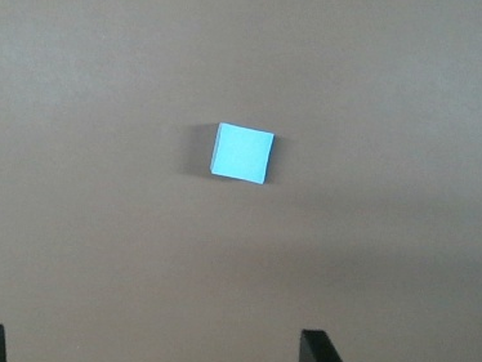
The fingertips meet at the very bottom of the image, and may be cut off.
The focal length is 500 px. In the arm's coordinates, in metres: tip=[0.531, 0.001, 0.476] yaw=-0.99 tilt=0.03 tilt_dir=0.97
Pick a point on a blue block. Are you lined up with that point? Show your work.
Blue block: pixel (241, 152)
Going straight down, the gripper lands at: (181, 195)
Offset right in the image ≈ 0.071 m
Offset up in the image ≈ 0.055 m
Image right, in the arm's axes = (cos(yaw), sin(yaw)) = (cos(-0.99), sin(-0.99)) = (0.549, -0.836)
Image up, in the arm's axes = (-sin(yaw), cos(yaw)) = (0.836, 0.549)
Move = offset right × image right + offset up × image up = 0.071 × (0.549, -0.836) + 0.055 × (0.836, 0.549) = (0.085, -0.029) m
Goal = tip + move = (0.531, 0.001) + (0.085, -0.029) = (0.616, -0.028) m
Distance to move = √(0.085² + (-0.029)²) = 0.090 m
Lined up (within 0.02 m)? 0.090 ≥ 0.02, so no
